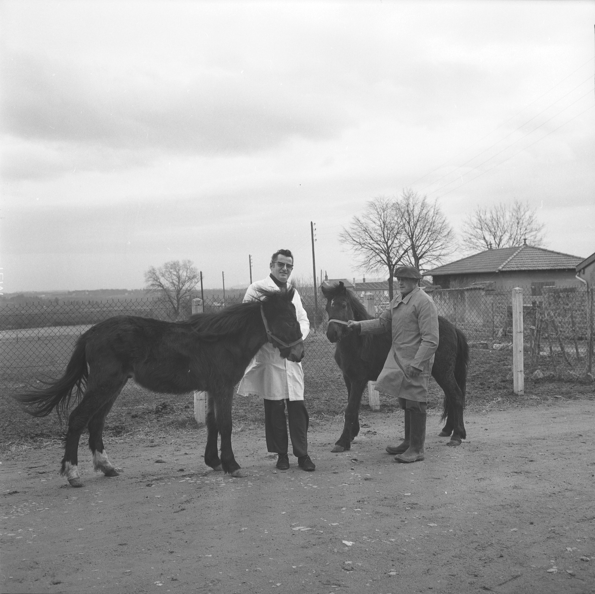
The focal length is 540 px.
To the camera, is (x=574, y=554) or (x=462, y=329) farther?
(x=462, y=329)

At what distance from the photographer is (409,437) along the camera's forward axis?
5.78m

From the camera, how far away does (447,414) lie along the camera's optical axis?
6.44 m

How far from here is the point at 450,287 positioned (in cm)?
3519

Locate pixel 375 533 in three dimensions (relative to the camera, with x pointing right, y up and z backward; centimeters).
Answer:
(53, -159, -365)

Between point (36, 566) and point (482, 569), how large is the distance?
8.52 ft

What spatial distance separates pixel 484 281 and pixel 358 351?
28.2m

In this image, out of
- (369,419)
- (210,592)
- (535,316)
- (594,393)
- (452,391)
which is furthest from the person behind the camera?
(535,316)

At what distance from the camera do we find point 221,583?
2975 millimetres

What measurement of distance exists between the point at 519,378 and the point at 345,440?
442 cm

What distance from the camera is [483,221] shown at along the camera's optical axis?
55.5 metres

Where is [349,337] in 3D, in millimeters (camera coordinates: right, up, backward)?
(572, -448, -5949)

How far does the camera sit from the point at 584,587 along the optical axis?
2.92 m

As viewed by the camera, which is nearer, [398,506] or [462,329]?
[398,506]

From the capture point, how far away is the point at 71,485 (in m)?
4.74

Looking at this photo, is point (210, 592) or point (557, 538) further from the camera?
point (557, 538)

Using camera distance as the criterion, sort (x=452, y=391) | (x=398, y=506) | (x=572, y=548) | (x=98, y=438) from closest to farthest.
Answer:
(x=572, y=548)
(x=398, y=506)
(x=98, y=438)
(x=452, y=391)

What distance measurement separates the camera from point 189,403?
8484 millimetres

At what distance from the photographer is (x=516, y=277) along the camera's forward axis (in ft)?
104

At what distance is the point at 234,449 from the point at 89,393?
1.95m

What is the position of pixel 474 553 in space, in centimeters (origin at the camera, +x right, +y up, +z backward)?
(109, -158, -334)

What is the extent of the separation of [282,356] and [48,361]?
11936 mm

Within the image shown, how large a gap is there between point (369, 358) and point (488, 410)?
3.05 meters
